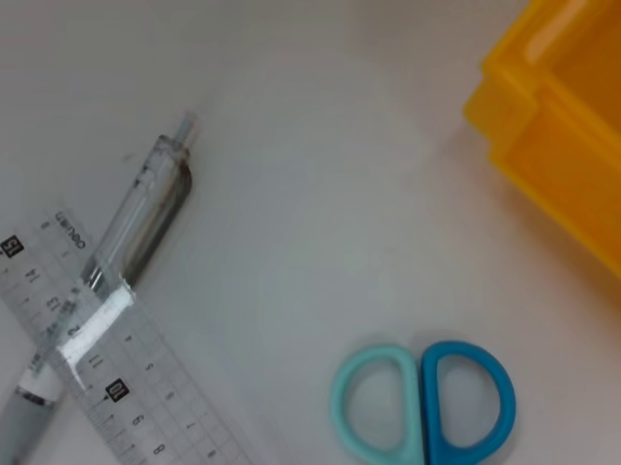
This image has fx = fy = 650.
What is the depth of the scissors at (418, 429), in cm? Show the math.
Actual size ≈ 4.9 cm
Endpoints: (335, 429), (511, 429)
Size in pixels = 511 - 335 = 176 px
Distance from the camera = focal length * actual size / size in pixels = 650 * 4.9 / 176 = 18.1 cm
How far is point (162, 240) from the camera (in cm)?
19.7
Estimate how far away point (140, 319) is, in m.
0.189
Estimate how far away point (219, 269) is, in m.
0.196
